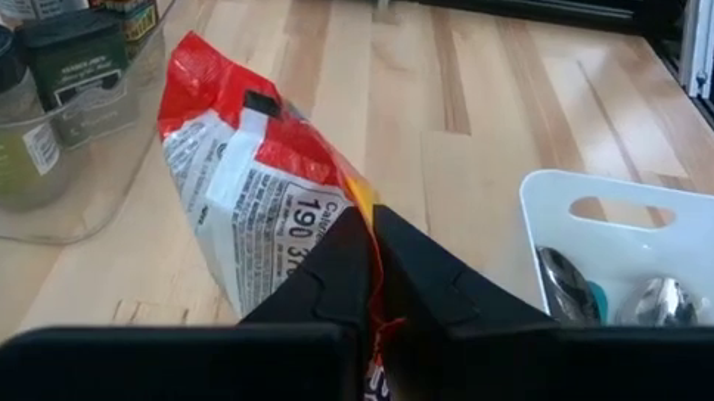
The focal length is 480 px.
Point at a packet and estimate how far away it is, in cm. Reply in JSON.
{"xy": [267, 185], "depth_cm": 12.2}
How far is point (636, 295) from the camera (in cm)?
27.8
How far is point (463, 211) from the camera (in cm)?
33.7
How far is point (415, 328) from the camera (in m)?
0.069
